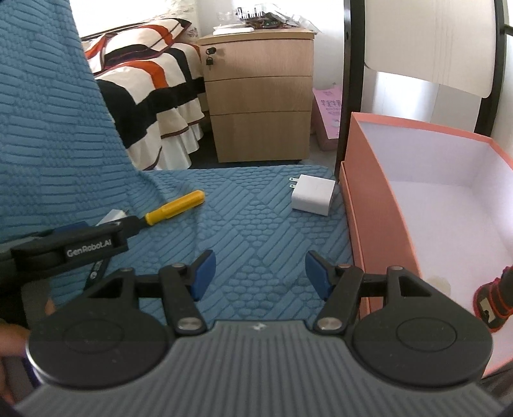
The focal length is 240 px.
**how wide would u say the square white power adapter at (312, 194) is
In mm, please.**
Around 55 mm across.

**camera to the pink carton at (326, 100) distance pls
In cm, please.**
Somewhere near 113.1 cm.

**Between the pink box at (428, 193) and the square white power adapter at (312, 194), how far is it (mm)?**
Just about 229 mm.

